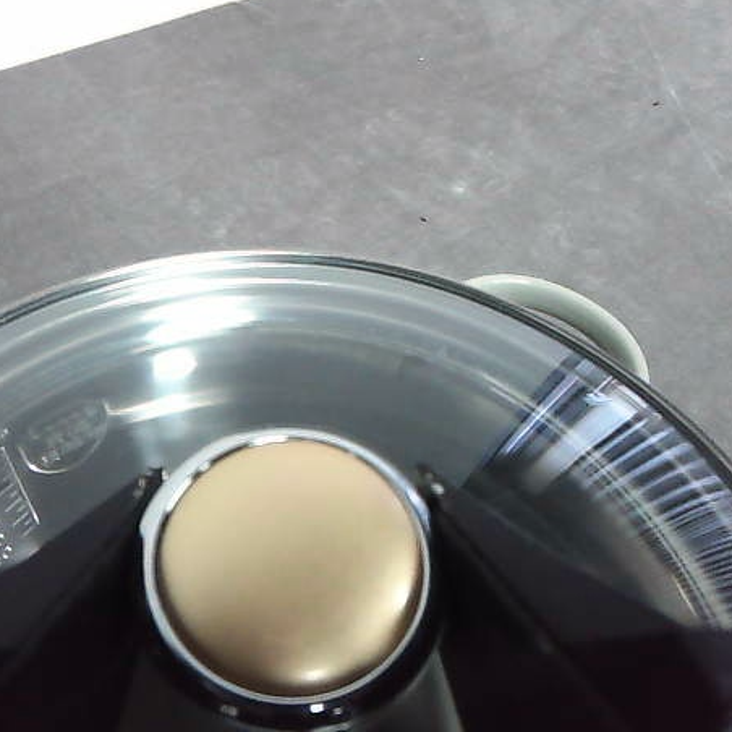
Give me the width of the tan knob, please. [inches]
I'd say 1.6 inches.

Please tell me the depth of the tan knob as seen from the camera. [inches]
Roughly 4.4 inches from the viewpoint.

